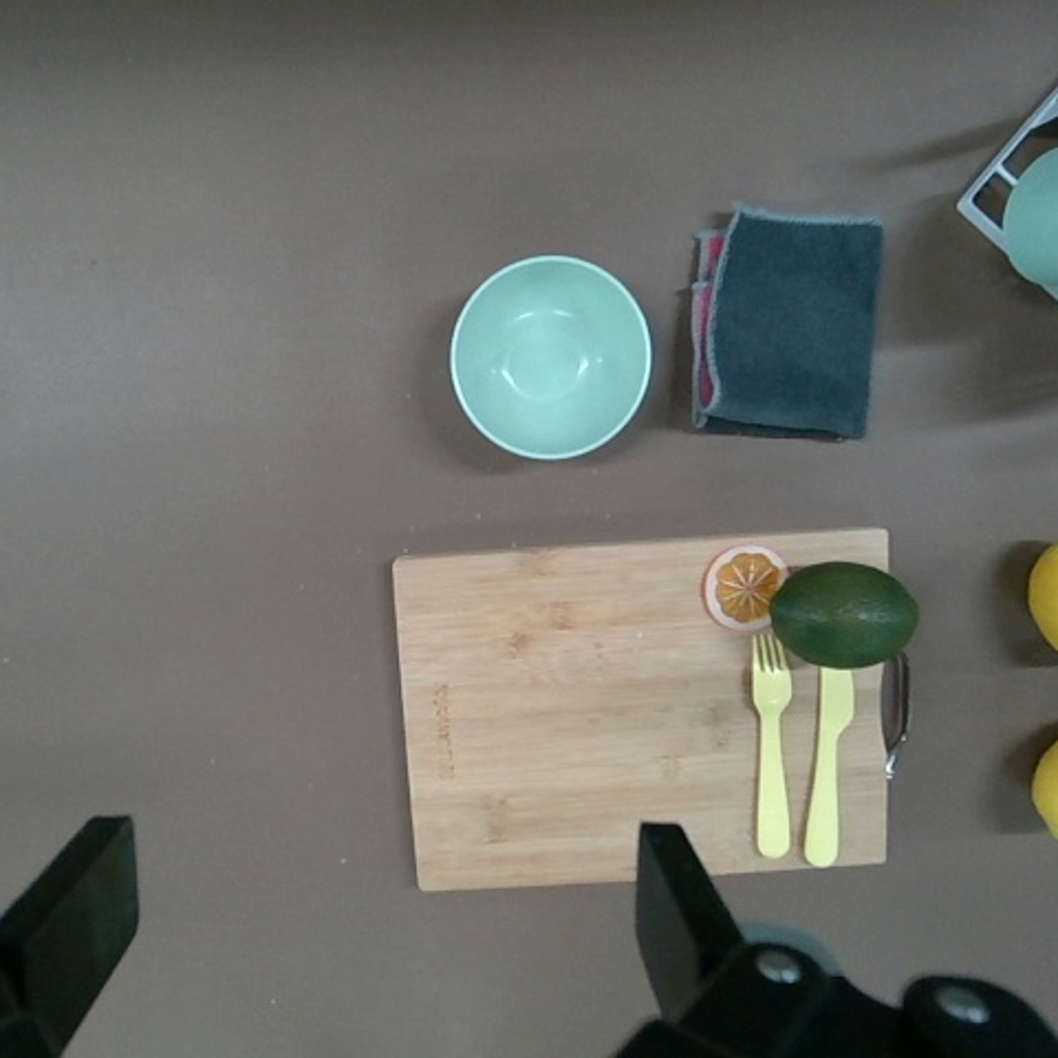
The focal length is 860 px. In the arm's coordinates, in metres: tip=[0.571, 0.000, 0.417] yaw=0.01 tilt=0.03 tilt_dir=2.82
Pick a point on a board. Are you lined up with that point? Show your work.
Board: at (578, 730)
Spot straight below the gripper: (446, 558)
Offset right in the picture ≈ 0.088 m
Offset up in the picture ≈ -0.120 m
Picture right, in the arm's axes = (cos(yaw), sin(yaw)) = (cos(0.01), sin(0.01)) = (1.000, 0.010)
Picture up, in the arm's axes = (-sin(yaw), cos(yaw)) = (-0.010, 1.000)
Move = offset right * picture right + offset up * picture up = 0.088 * (1.000, 0.010) + (-0.120) * (-0.010, 1.000) = (0.089, -0.119) m
Goal = tip + move = (0.571, 0.000) + (0.089, -0.119) = (0.660, -0.119) m
Length of the move = sqrt(0.089^2 + (-0.119)^2) = 0.149 m
Lined up (within 0.02 m)? 0.149 >= 0.02, so no
